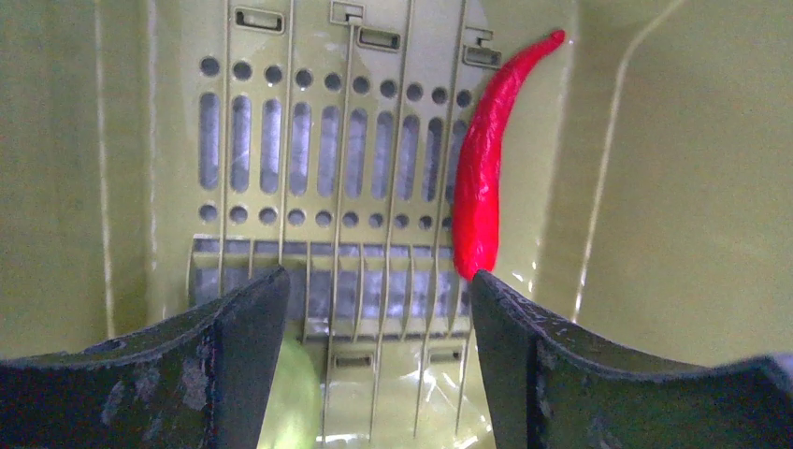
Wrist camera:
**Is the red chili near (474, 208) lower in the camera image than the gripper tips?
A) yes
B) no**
B

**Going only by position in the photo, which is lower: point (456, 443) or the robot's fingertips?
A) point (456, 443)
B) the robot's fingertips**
A

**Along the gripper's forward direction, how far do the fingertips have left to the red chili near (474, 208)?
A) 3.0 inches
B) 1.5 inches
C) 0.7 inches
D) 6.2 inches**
A

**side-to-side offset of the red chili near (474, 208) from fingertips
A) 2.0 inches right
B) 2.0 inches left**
A

